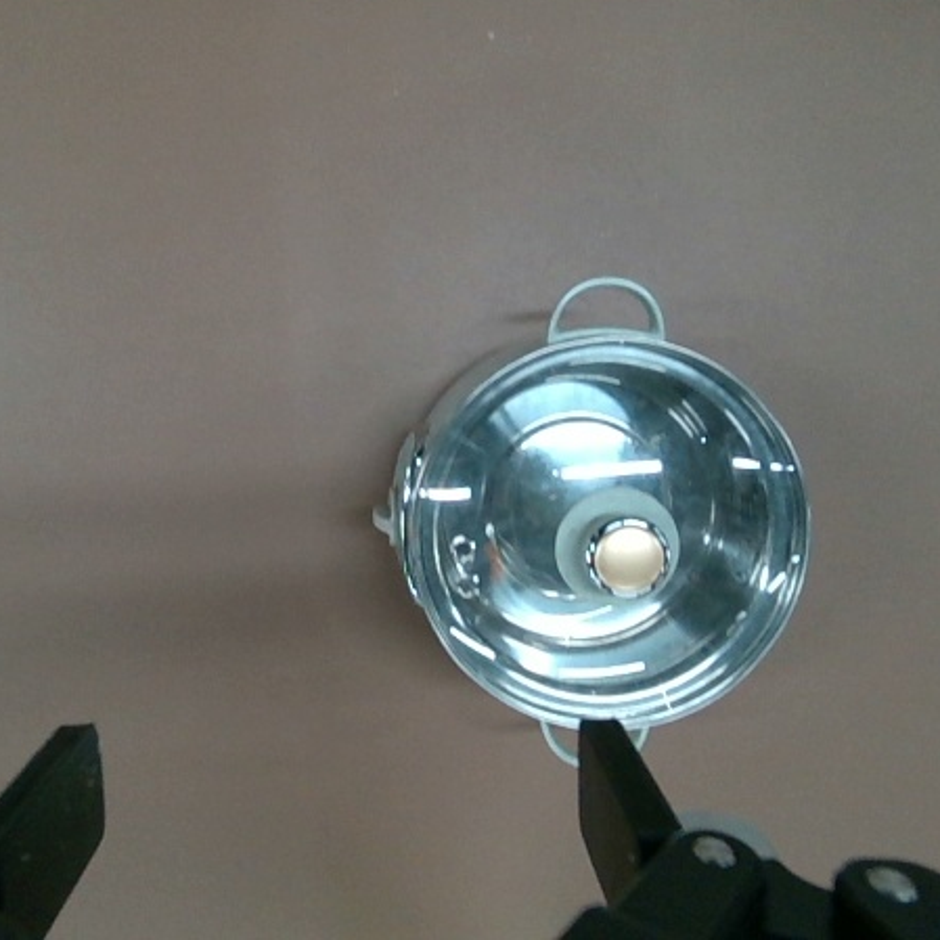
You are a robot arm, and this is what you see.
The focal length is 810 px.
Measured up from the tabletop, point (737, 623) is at 9.6 cm.
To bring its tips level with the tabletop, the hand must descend 46.0 cm.
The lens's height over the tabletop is 61.8 cm.
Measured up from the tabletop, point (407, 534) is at 10.9 cm.
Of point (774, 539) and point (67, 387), point (774, 539) is higher.
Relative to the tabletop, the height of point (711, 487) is 6.0 cm.
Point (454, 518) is 9.2 cm above the tabletop.
